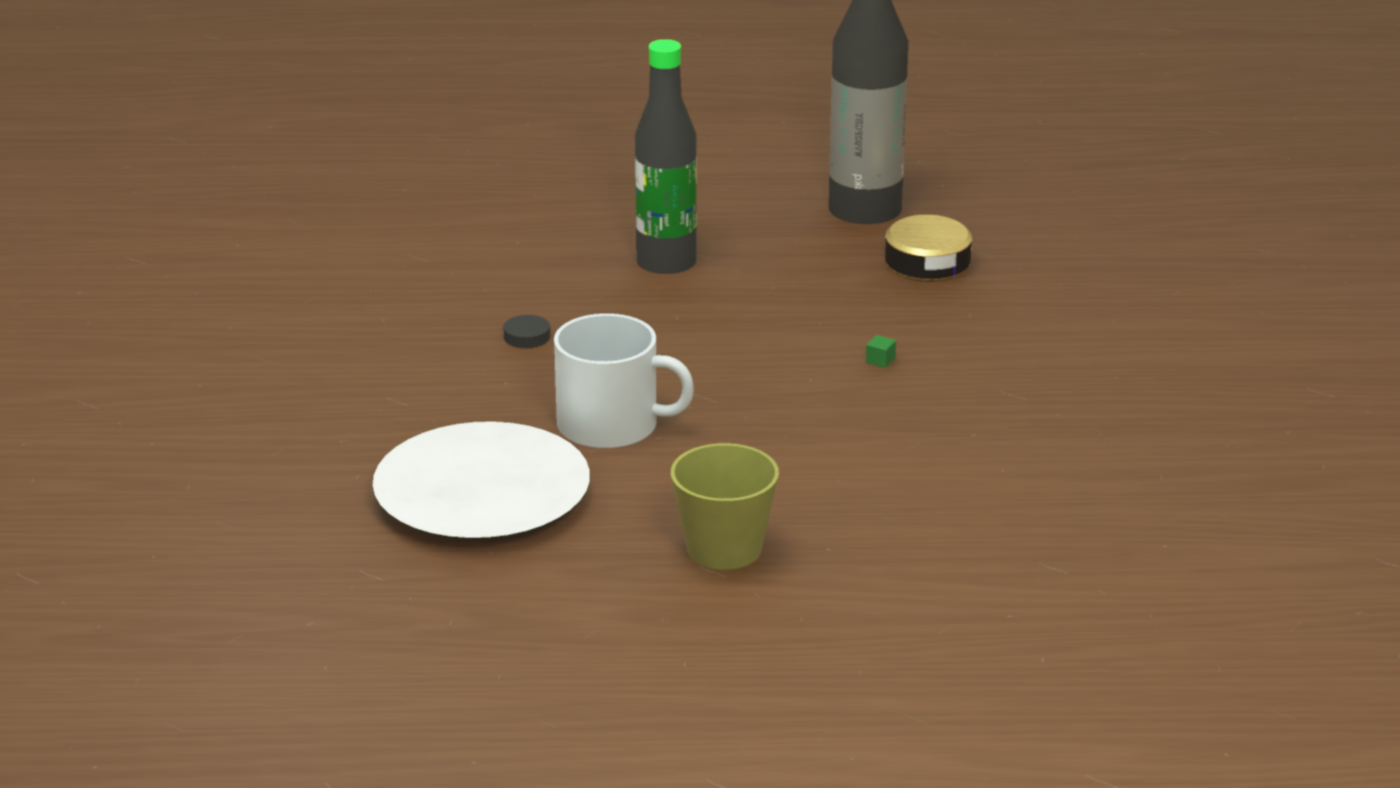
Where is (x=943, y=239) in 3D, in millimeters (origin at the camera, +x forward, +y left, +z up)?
(2733, -240, 152)

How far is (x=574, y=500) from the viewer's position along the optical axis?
7.722ft

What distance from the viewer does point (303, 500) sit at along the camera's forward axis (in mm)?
2387

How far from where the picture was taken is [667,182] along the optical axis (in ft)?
8.838

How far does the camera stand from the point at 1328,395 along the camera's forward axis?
2.540 metres

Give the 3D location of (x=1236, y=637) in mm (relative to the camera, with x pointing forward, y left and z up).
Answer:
(2212, -428, -194)

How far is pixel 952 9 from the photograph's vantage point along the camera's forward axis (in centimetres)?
332.8

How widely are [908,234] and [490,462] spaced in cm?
54.3

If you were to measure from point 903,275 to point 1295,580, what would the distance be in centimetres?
60.0

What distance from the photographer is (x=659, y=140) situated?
2.674 m

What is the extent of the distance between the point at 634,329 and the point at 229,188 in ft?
2.050

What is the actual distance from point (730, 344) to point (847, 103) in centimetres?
31.3

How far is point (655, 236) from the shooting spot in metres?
2.726

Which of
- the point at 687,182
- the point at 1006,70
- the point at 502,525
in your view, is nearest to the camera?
the point at 502,525

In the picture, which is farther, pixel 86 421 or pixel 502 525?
pixel 86 421

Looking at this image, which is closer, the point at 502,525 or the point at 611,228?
the point at 502,525

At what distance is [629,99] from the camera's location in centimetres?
310.4
